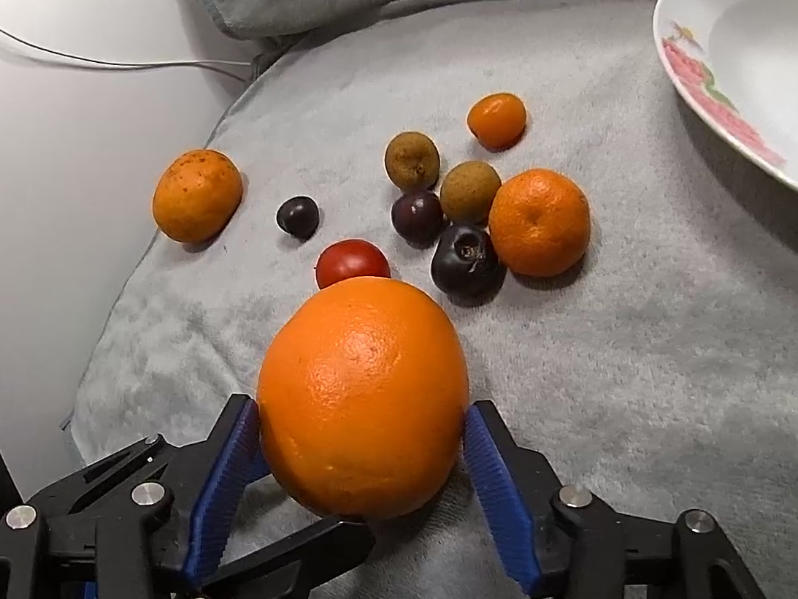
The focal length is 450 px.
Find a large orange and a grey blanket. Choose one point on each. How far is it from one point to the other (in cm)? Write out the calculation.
Large orange: at (363, 380), depth: about 10.8 cm
Grey blanket: at (737, 357), depth: about 9.5 cm
Gap across the image: about 10.9 cm
Depth gap = 10.8 - 9.5 = 1.3 cm
Total distance = sqrt(gap across the image^2 + depth gap^2) = sqrt(10.9^2 + 1.3^2) = 11.0 cm
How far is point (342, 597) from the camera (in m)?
0.13
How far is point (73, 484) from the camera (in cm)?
15.2
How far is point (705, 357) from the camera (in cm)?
10.2
